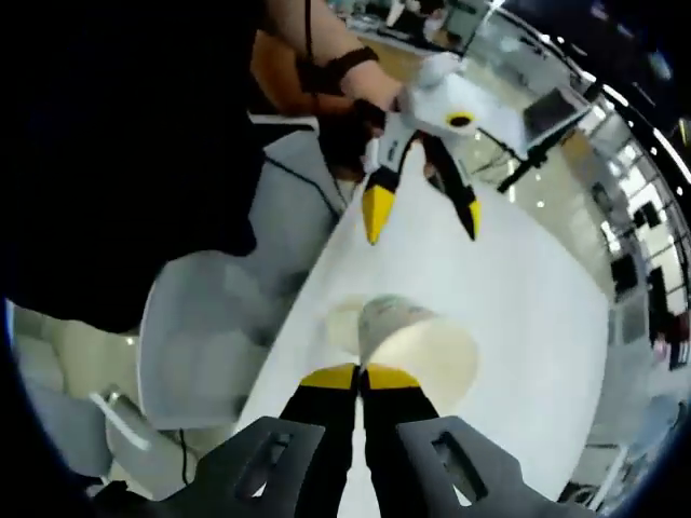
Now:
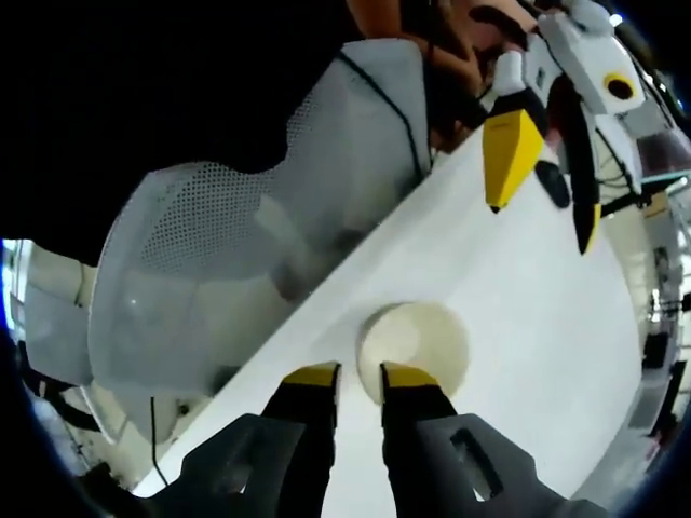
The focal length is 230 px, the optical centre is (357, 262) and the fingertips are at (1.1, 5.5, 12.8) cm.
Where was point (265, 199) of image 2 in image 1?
[228, 267]
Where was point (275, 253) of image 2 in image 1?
[243, 309]
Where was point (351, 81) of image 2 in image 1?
[275, 173]
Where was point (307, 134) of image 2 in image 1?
[256, 216]
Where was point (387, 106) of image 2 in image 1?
[302, 182]
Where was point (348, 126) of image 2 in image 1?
[280, 204]
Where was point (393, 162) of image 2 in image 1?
[315, 216]
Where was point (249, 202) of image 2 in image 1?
[221, 273]
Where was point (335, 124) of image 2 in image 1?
[269, 205]
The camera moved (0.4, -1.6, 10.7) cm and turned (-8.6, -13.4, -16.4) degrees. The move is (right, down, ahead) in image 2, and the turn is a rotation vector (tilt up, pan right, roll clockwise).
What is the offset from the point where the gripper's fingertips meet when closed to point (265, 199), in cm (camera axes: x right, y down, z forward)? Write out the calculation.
Match in image 1: (228, 267)
Lens distortion: too large to triangulate
Depth ≈ 17.5 cm
Right of the camera ≈ -7.7 cm
Down from the camera ≈ -5.3 cm
Offset = (right, down, depth) - fingertips = (-7.7, -5.3, 17.5) - (1.1, 5.5, 12.8) = (-8.8, -10.8, 4.7) cm
Would closing now pinch that exact spot? no
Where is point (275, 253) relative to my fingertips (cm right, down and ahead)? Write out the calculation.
Match in image 1: (243, 309)
Lens distortion: too large to triangulate
Depth ≈ 22.0 cm
Right of the camera ≈ -8.2 cm
Down from the camera ≈ -1.0 cm
Offset = (right, down, depth) - fingertips = (-8.2, -1.0, 22.0) - (1.1, 5.5, 12.8) = (-9.3, -6.5, 9.2) cm
Would closing now pinch that exact spot? no
